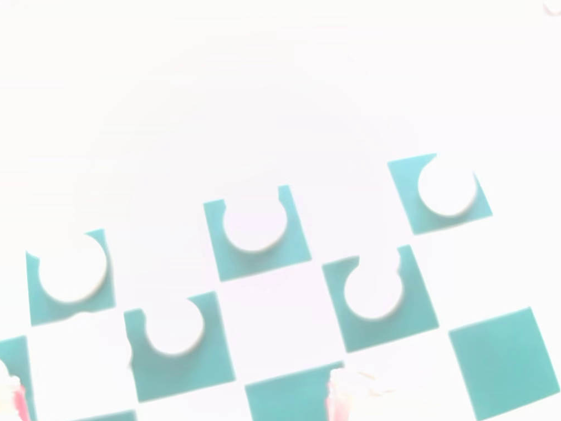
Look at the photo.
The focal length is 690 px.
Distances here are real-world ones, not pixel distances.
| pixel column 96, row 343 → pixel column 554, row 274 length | 17.8 cm |
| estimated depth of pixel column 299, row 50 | 31.4 cm |
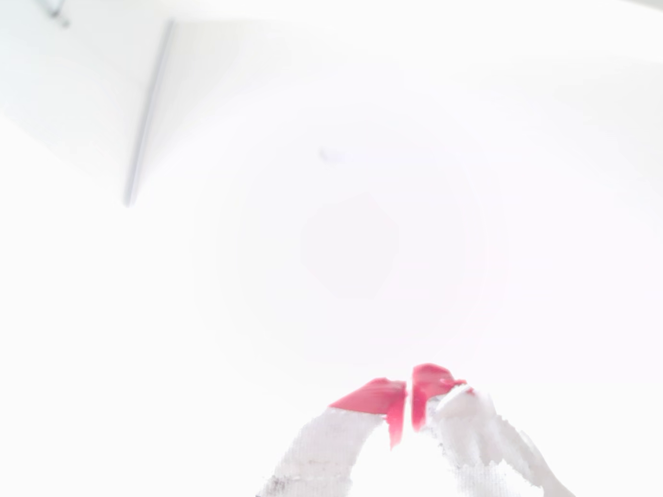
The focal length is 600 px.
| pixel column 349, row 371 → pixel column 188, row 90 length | 15.2 cm |
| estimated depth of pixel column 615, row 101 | 25.2 cm |
